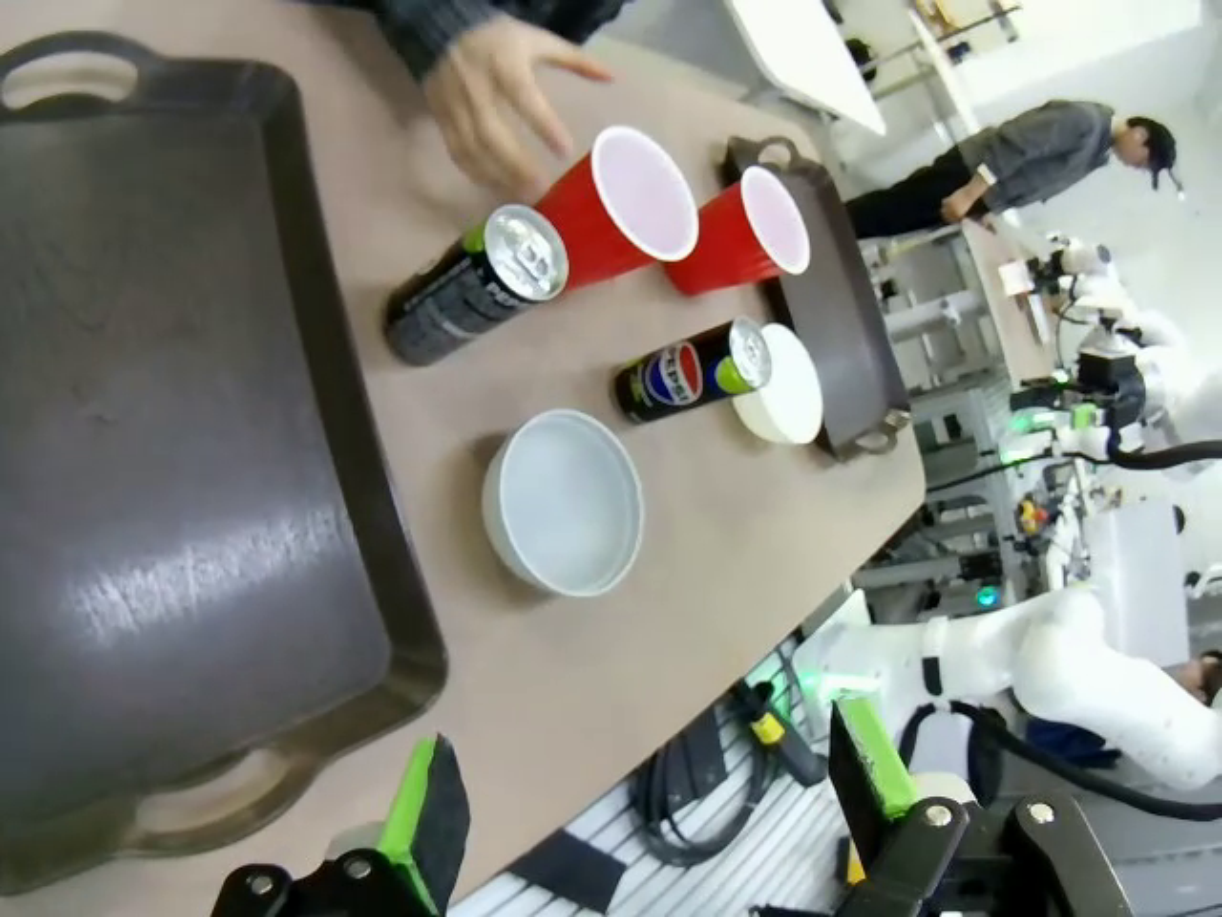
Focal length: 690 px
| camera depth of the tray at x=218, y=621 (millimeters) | 307 |
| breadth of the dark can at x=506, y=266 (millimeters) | 48 |
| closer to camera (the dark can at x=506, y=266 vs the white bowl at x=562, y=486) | dark can |
